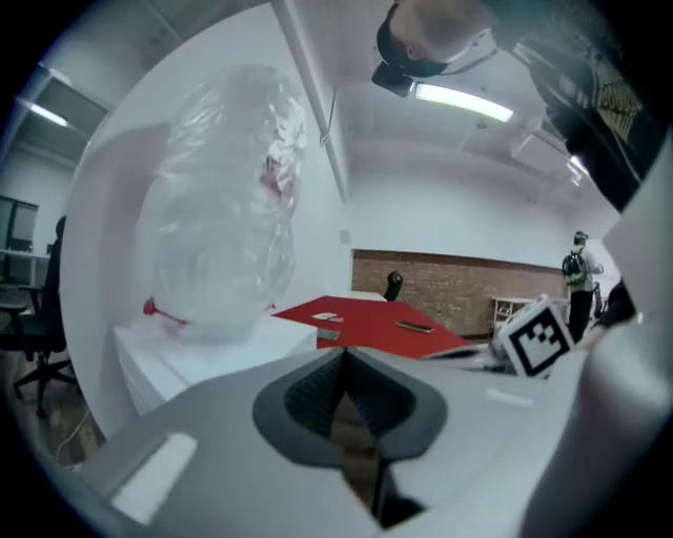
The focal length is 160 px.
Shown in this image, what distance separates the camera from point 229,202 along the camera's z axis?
15.8 centimetres

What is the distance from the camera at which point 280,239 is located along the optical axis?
0.230m

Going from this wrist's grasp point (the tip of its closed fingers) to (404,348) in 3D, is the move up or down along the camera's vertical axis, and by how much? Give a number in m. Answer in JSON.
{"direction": "down", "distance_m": 0.189}

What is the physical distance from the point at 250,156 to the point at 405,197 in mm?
2497

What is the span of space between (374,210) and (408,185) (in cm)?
68.9

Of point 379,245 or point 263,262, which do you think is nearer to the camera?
point 263,262

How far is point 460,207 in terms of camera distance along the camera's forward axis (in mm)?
2010

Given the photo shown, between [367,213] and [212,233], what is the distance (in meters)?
2.349

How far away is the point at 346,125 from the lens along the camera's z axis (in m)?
1.617

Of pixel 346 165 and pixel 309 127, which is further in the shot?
pixel 346 165

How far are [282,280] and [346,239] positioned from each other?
2082mm

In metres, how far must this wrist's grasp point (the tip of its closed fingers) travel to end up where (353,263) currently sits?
2.371

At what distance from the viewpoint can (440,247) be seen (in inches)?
82.05

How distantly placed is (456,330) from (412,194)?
229.5 centimetres

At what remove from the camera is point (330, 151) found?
1273 millimetres

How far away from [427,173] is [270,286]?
9.422 feet

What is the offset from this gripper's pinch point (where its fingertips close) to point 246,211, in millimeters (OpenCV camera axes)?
(-122, -125, 64)

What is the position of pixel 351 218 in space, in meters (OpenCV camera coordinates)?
(0.200, -0.774, 2.321)

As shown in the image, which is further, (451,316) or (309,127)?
(451,316)

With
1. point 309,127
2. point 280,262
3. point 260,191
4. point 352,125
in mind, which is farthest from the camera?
point 352,125

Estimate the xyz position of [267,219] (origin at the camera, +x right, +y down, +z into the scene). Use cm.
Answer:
(-9.6, -6.8, 19.9)

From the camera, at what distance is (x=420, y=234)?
214.2 centimetres

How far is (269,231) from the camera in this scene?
20.7 cm

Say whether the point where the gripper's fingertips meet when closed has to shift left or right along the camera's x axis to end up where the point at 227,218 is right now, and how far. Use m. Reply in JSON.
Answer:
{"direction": "left", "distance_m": 0.138}

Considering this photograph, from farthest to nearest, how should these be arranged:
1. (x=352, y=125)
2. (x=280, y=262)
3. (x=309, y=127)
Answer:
(x=352, y=125) > (x=309, y=127) > (x=280, y=262)

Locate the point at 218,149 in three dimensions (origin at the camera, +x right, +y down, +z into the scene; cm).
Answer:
(-15.0, -14.9, 14.0)

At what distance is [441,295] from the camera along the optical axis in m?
2.226
